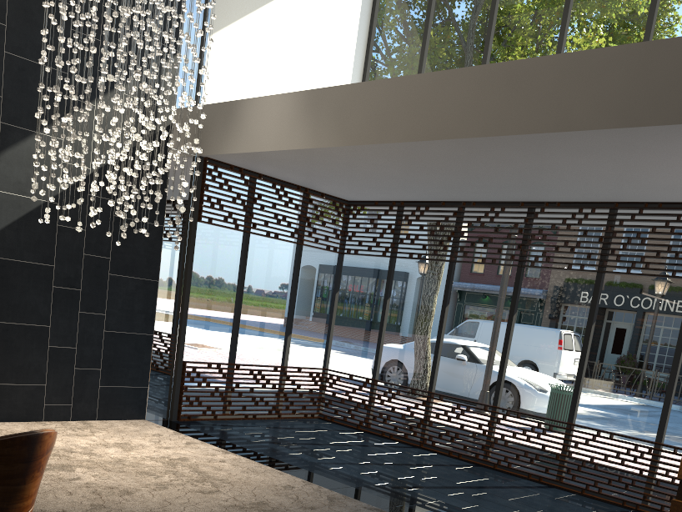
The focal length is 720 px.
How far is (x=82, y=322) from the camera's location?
6997 millimetres

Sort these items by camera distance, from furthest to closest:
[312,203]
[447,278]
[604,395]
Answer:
[312,203]
[447,278]
[604,395]

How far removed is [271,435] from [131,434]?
1592mm

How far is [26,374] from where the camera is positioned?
659 cm

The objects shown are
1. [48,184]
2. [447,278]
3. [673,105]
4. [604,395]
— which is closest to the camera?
[673,105]

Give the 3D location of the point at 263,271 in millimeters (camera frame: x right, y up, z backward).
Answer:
(-914, -186, -8622)

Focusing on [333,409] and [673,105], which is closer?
[673,105]

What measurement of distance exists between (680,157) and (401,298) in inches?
157

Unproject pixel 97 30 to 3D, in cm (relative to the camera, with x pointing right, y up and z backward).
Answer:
(-219, 196, -712)

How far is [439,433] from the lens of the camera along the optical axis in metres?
7.95

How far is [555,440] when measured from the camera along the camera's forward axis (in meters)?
7.10

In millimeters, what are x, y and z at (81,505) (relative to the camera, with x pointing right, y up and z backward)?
(-1650, -1545, -4310)

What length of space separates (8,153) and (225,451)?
3170mm

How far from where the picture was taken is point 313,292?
30.3 feet

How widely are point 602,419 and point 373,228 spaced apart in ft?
12.0

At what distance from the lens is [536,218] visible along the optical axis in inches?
300

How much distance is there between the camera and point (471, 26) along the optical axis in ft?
28.5

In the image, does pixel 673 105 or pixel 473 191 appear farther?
pixel 473 191

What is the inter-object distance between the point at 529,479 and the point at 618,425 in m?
1.04

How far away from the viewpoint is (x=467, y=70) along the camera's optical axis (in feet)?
18.7

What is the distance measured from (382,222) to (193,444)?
381cm

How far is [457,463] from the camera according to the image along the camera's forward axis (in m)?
7.52

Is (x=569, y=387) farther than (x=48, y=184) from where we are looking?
Yes
